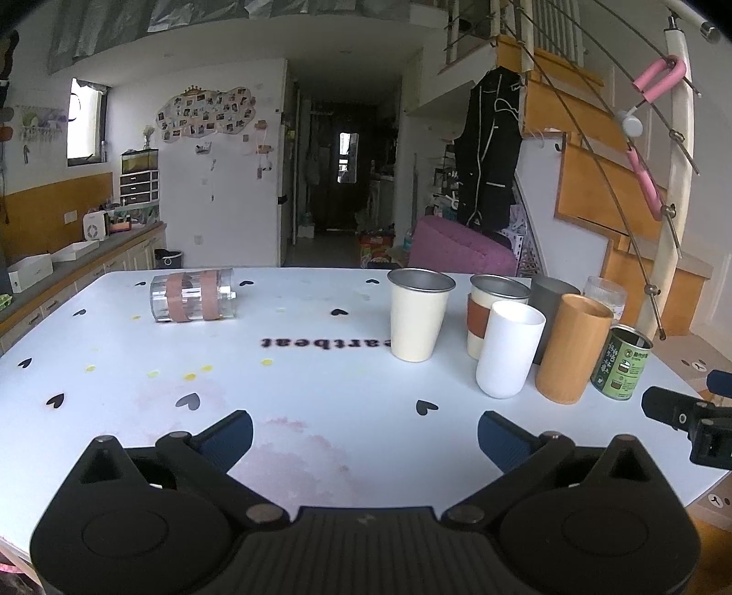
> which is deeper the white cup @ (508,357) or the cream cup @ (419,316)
the cream cup
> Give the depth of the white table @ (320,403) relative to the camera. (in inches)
~13.7 inches
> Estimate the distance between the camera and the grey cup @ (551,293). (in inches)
~15.3 inches
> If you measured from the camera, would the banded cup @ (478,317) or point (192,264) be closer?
the banded cup @ (478,317)
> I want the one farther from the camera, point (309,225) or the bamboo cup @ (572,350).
point (309,225)
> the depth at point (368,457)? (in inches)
~11.3 inches
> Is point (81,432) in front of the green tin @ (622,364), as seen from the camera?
yes
